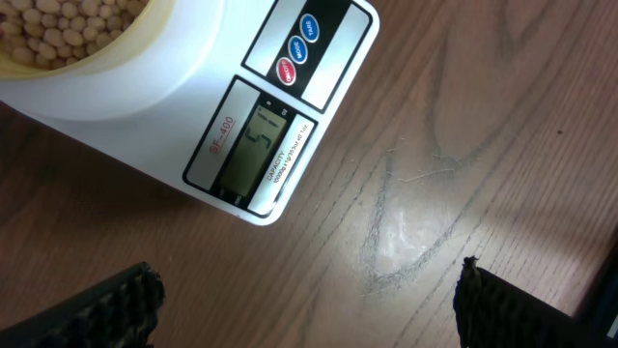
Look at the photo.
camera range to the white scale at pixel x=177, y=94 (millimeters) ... 171
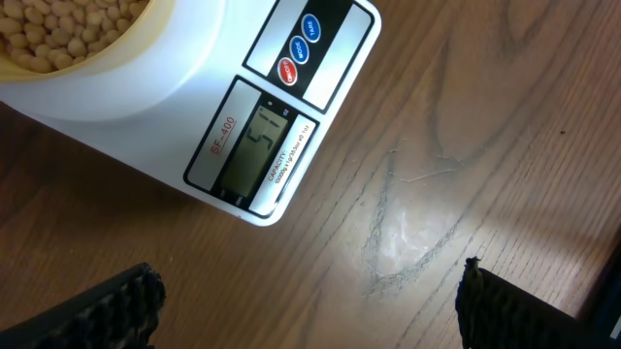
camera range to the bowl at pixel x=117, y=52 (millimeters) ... 125
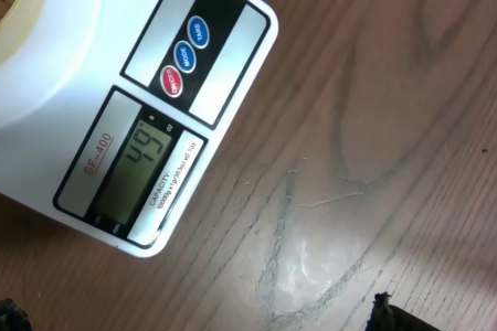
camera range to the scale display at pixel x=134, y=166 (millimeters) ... 186
